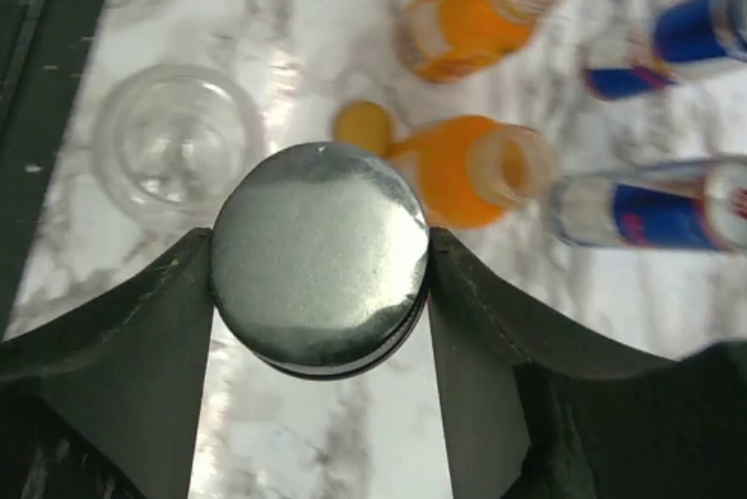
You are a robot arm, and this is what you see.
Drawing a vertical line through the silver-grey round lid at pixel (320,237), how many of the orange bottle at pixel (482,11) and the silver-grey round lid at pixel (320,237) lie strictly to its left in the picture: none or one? none
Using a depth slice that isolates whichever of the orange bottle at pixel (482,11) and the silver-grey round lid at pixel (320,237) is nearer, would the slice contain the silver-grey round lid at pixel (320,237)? yes
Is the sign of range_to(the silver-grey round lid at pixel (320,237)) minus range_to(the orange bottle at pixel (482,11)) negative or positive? negative
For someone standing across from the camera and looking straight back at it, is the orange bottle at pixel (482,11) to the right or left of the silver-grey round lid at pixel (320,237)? left
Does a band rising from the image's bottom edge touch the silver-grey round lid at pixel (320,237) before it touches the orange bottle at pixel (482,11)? yes
